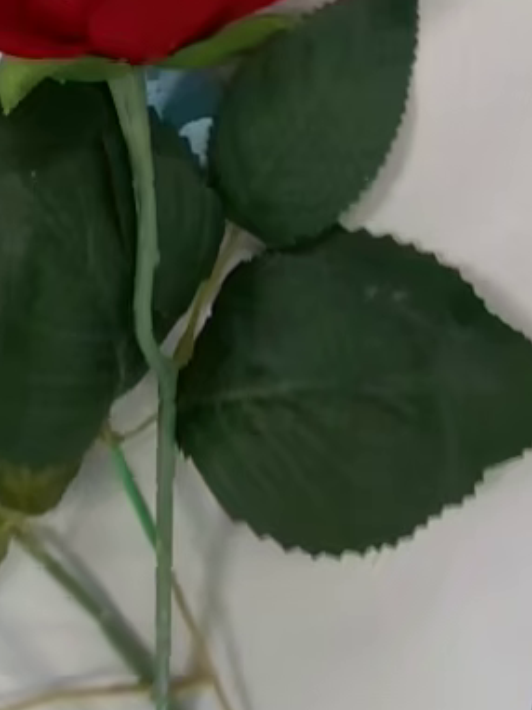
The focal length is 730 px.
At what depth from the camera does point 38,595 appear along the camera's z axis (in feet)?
0.923

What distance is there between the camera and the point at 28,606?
0.286 meters

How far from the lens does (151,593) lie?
0.267 meters

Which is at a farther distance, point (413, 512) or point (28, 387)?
point (413, 512)

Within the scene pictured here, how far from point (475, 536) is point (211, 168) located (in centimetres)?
13.4

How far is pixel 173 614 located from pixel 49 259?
6.38 inches

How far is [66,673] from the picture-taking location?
0.969ft

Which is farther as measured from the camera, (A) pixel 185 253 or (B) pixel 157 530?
(B) pixel 157 530

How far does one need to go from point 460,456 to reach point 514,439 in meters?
0.017

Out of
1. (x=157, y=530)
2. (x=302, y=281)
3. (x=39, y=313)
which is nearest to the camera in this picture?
(x=39, y=313)

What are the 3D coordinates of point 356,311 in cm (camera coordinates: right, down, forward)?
(2.2, -1.1, 18.2)

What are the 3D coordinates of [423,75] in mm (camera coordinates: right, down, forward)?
(39, -69, 179)

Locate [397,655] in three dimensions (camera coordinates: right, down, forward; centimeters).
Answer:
(4.3, 9.9, 25.2)

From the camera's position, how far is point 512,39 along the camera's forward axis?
0.563ft

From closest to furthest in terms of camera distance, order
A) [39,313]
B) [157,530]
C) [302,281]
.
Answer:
[39,313], [302,281], [157,530]

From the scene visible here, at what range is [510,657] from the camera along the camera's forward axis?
0.242 meters

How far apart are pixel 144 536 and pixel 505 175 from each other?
0.544 ft

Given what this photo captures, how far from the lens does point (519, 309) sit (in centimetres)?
19.7

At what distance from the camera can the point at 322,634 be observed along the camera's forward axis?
256 mm

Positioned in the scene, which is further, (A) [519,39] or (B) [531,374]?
(B) [531,374]

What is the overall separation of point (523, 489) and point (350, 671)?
0.304 feet

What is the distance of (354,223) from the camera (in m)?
0.198
